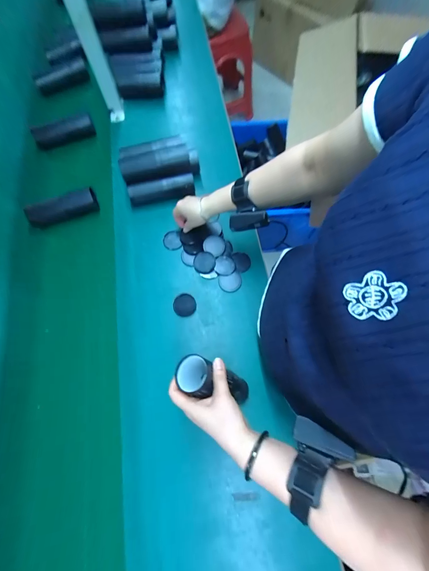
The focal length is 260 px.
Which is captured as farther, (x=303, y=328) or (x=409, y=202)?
(x=303, y=328)

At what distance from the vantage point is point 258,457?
0.32 m

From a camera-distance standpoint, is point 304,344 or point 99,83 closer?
point 304,344

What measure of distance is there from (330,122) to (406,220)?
120.1cm

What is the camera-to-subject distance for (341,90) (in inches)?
41.11

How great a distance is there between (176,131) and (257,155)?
24.60 inches

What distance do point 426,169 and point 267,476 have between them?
0.34 metres

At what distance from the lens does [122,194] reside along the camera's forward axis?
2.148 ft

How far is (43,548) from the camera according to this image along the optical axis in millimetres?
533

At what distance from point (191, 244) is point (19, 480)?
0.60m

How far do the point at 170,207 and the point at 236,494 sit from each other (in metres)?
0.63

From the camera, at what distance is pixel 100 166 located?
898 mm

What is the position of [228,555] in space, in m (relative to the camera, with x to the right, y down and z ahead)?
(0.023, 0.448, 0.435)

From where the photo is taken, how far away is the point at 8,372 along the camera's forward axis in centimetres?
56.8

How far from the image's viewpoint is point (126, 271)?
26.23 inches

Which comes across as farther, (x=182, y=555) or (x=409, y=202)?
(x=182, y=555)

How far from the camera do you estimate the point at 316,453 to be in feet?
1.01

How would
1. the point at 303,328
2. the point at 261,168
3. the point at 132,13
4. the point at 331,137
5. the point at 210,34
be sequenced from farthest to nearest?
the point at 210,34 → the point at 132,13 → the point at 261,168 → the point at 331,137 → the point at 303,328

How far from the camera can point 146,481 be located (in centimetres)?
54.9

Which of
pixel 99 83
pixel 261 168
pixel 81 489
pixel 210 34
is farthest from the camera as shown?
pixel 210 34

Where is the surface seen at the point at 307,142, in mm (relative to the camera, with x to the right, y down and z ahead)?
(139, -215, 393)

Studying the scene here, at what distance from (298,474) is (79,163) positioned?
100.5 centimetres

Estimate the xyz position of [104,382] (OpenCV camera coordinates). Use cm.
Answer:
(-27.0, 23.9, 63.6)
